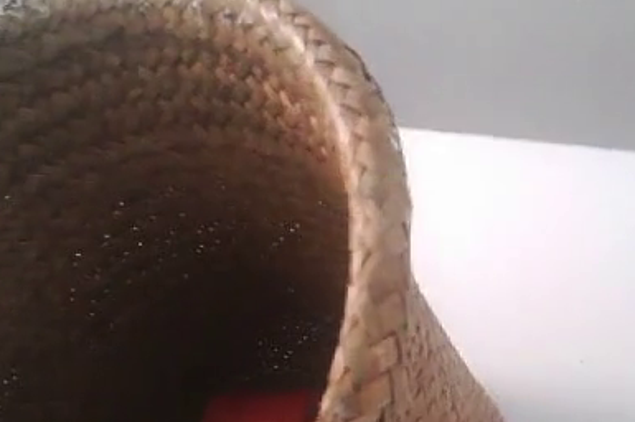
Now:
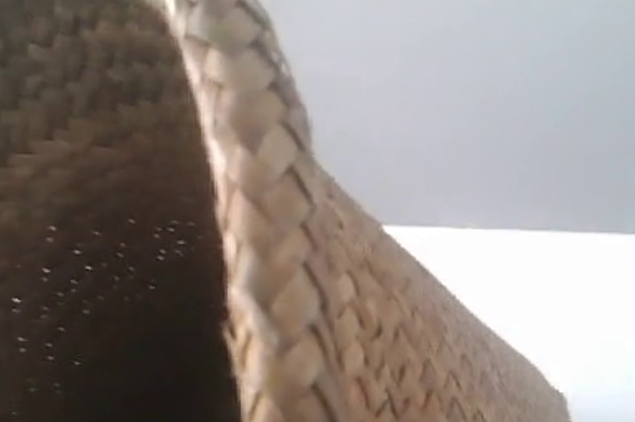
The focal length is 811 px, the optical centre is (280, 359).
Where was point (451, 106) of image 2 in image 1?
out of view
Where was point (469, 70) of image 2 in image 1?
out of view
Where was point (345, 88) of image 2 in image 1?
out of view
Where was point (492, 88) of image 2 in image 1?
out of view
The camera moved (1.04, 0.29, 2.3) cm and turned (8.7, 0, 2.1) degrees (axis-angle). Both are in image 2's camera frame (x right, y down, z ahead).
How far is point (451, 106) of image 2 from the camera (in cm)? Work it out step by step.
In image 1: out of view, so can't triangulate
Estimated depth ≈ 54.7 cm
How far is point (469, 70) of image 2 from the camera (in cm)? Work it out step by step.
In image 1: out of view, so can't triangulate
Estimated depth ≈ 52.4 cm
